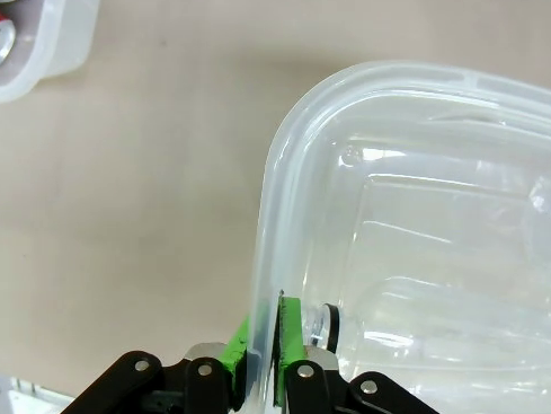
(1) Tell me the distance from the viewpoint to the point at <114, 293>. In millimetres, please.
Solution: approx. 323 millimetres
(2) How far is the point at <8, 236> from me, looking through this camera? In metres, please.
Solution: approx. 0.310 metres
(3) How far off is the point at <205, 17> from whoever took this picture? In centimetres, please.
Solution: approx. 26.6 centimetres
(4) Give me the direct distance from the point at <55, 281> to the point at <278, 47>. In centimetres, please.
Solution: approx. 26.9 centimetres
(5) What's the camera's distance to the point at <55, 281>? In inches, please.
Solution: approx. 12.6 inches
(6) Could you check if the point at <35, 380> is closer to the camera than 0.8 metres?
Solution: yes
